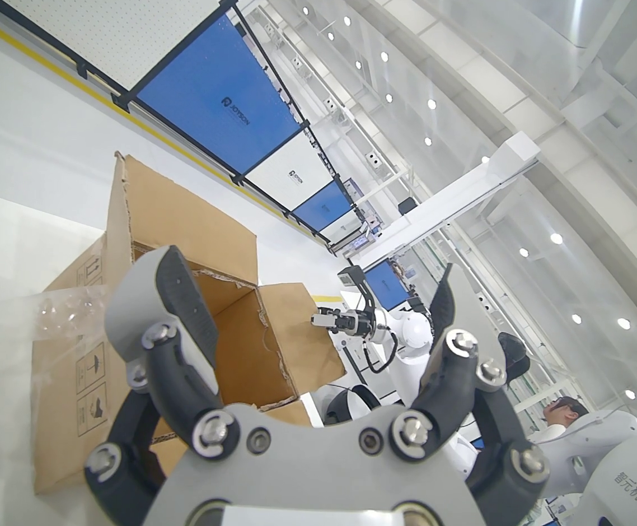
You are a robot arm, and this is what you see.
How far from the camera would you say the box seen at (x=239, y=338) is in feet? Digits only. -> 1.7
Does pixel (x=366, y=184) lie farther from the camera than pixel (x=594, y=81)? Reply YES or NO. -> YES.
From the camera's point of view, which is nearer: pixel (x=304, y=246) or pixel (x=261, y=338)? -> pixel (x=261, y=338)
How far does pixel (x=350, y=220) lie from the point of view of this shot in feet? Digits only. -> 20.7
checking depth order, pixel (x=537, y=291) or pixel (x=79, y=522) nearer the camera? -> pixel (x=79, y=522)
